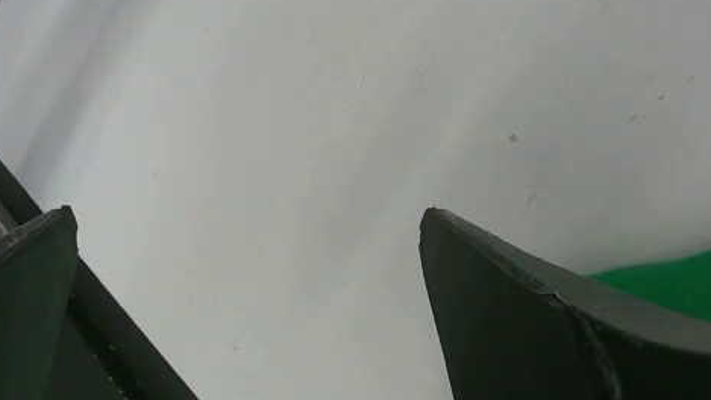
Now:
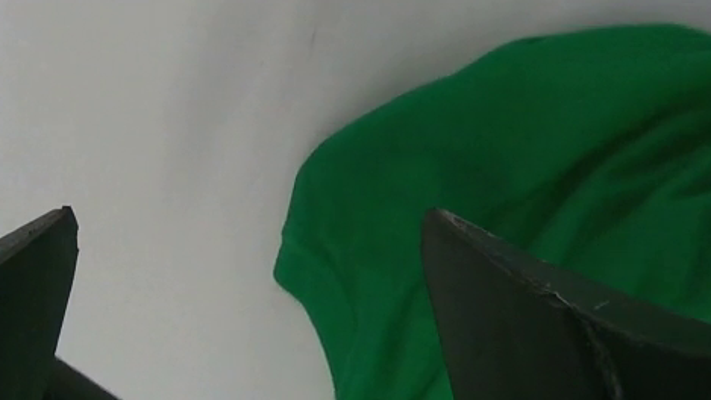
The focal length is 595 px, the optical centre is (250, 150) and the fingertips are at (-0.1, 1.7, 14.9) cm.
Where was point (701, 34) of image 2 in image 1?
out of view
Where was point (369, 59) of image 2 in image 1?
[581, 230]
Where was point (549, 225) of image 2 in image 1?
out of view
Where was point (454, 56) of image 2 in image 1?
[676, 249]
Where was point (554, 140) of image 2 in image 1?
out of view
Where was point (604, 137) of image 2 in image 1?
out of view
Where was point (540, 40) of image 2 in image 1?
out of view
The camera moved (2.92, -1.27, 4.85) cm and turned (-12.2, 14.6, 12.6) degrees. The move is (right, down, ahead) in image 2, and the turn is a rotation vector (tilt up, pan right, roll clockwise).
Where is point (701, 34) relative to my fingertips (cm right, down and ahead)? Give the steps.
Same point in image 1: out of view, so can't triangulate
Estimated depth ≈ 21.5 cm
Right of the camera ≈ 16.6 cm
Down from the camera ≈ -4.3 cm
Offset = (right, down, depth) − fingertips = (16.6, -4.3, 21.5) − (-0.1, 1.7, 14.9) = (16.7, -6.0, 6.6) cm
Would the fingertips close on that exact spot? no
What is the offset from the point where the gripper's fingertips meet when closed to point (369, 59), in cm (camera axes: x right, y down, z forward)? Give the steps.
Same point in image 1: (581, 230)
Lens distortion: small, but the parallax is too slight for a reliable depth
Estimated depth ≈ 28.7 cm
Right of the camera = (x − centre x) × depth ÷ focal length = (369 − 250) × 28.7 ÷ 595 = 5.7 cm
Down from the camera = (y − centre y) × depth ÷ focal length = (59 − 150) × 28.7 ÷ 595 = -4.4 cm
Offset = (right, down, depth) − fingertips = (5.7, -4.4, 28.7) − (-0.1, 1.7, 14.9) = (5.8, -6.1, 13.8) cm
Would the fingertips close on that exact spot? no
